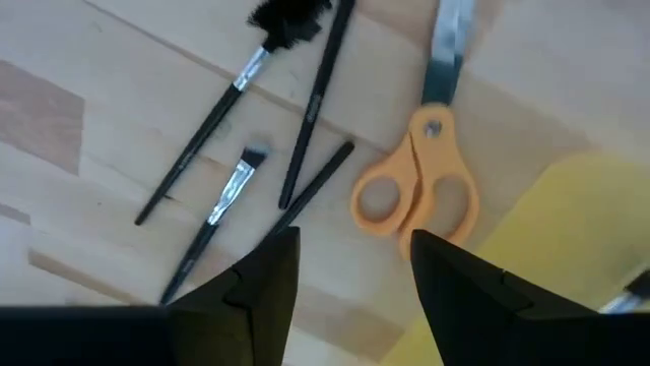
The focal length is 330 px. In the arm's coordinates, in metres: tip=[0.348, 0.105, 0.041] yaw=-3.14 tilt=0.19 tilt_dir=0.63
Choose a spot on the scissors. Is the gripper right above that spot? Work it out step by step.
Scissors: pixel (425, 161)
Going straight down, the gripper lands at: (365, 176)
Offset right in the picture ≈ 0.026 m
Offset up in the picture ≈ 0.010 m
Picture right, in the arm's axes = (cos(yaw), sin(yaw)) = (cos(-3.14), sin(-3.14)) = (-1.000, -0.002)
Picture up, in the arm's axes = (-sin(yaw), cos(yaw)) = (0.002, -1.000)
Move = offset right * picture right + offset up * picture up = 0.026 * (-1.000, -0.002) + 0.010 * (0.002, -1.000) = (-0.026, -0.010) m
Target = tip + move = (0.348, 0.105) + (-0.026, -0.010) = (0.322, 0.095) m
Distance to move = sqrt((-0.026)^2 + (-0.010)^2) = 0.028 m
Lined up (within 0.02 m)? 0.028 >= 0.02, so no
